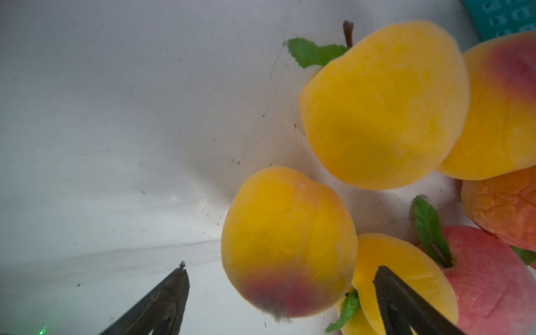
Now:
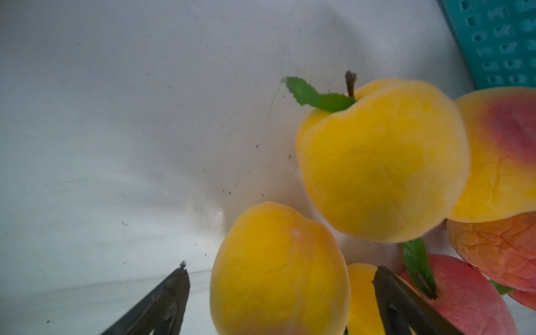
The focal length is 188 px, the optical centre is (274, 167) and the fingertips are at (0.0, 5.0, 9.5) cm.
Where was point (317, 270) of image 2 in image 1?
[322, 216]
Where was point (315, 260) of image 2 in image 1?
[320, 209]
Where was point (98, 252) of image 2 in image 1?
[121, 219]
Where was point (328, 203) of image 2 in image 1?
[329, 145]
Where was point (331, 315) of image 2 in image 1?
[337, 257]
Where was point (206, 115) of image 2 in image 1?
[214, 86]
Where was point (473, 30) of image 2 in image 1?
out of view
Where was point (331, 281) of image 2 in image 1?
[337, 225]
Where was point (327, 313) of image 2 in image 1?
[333, 253]
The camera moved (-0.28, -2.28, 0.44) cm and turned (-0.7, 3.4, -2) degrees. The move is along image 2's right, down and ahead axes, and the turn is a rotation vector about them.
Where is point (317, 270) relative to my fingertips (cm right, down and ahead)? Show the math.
Match in image 1: (322, 216)
Lens distortion: small
Without the rotation = (322, 216) rotated by (0.7, -3.4, 2) degrees = (308, 214)
Shift in y = 214 - 270 = -56 px
Pixels from centre = 214 - 167 = 47 px
Depth = (focal length * move down - pixels from centre * move ahead) / shift = (188 * (-2.28) - 47 * 0.44) / (-56) = (-428.64 - 20.68) / (-56) = -449.32 / (-56) = 8.0 cm
Right of the camera ≈ 1.8 cm
Down from the camera ≈ 4.1 cm
From the fingertips = (right, down, depth) - fingertips = (1.8, 4.1, 8.0) - (0.0, 5.0, 9.5) = (1.8, -0.9, -1.5) cm
Between the fingers? maybe
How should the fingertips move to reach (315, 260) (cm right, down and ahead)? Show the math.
Match in image 1: (320, 209)
Lens distortion: small
Without the rotation = (320, 209) rotated by (0.7, -3.4, 2) degrees = (307, 207)
Shift in y = 207 - 260 = -53 px
Pixels from centre = 207 - 167 = 40 px
Depth = (focal length * move down - pixels from centre * move ahead) / shift = (188 * (-2.28) - 40 * 0.44) / (-53) = (-428.64 - 17.6) / (-53) = -446.24 / (-53) = 8.4 cm
Right of the camera ≈ 1.8 cm
Down from the camera ≈ 3.9 cm
From the fingertips = (right, down, depth) - fingertips = (1.8, 3.9, 8.4) - (0.0, 5.0, 9.5) = (1.8, -1.1, -1.1) cm
Between the fingers? maybe
